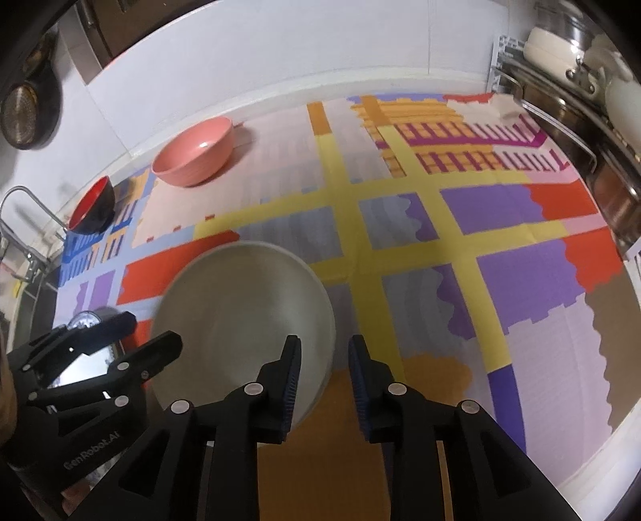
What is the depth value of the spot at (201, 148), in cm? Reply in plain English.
The spot at (201, 148) sits 30.8 centimetres from the camera.
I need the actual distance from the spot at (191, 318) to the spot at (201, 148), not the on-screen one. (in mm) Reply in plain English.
The actual distance between the spot at (191, 318) and the spot at (201, 148) is close to 284 millimetres.
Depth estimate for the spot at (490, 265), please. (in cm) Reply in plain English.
The range from the camera to the spot at (490, 265) is 17.9 centimetres.
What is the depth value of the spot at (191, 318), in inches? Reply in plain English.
The z-distance from the camera to the spot at (191, 318) is 6.5 inches.
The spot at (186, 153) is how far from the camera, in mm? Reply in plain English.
From where the picture was taken, the spot at (186, 153) is about 304 millimetres away.
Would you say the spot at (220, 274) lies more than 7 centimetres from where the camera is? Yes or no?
Yes
